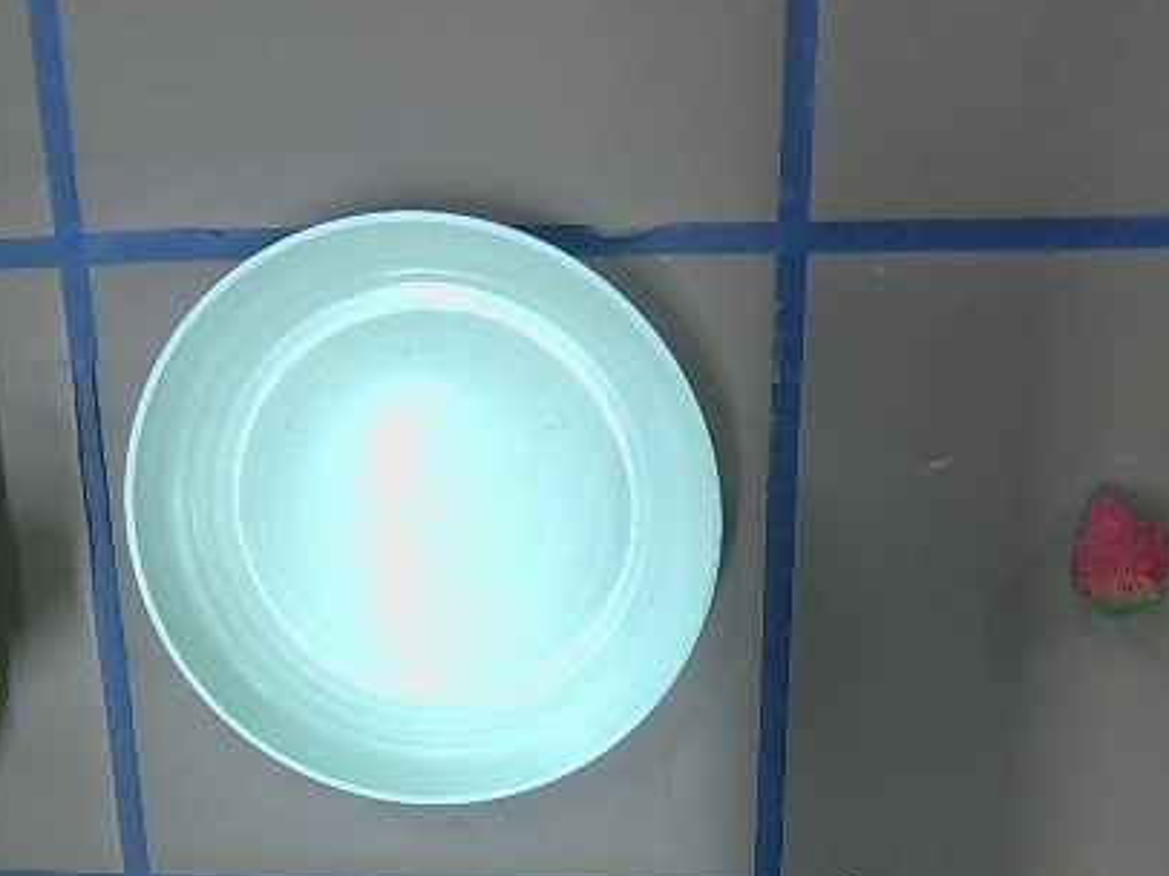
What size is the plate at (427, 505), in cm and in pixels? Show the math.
Actual size: about 19.5 cm
Edges: (128, 484), (717, 530)
Size in the image = sqrt((717 - 128)^2 + (530 - 484)^2) = 591 px
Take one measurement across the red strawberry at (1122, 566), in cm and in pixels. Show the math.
Actual size: about 3.8 cm
Edges: (1122, 499), (1122, 615)
Size in the image = 615 - 499 = 116 px
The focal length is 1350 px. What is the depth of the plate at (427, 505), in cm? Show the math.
Depth = focal length * actual size / size in the image = 1350 * 19.5 / 591 = 44.5 cm
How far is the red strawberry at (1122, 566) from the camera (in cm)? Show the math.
Depth = focal length * actual size / size in the image = 1350 * 3.8 / 116 = 44.2 cm
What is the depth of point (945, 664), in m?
0.47
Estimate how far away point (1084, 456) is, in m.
0.44
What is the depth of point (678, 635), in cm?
45.5
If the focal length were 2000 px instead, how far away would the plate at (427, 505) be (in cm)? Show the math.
Depth = focal length * actual size / size in the image = 2000 * 19.5 / 591 = 66.0 cm
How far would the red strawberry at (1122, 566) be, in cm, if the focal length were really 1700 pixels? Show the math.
Depth = focal length * actual size / size in the image = 1700 * 3.8 / 116 = 55.7 cm
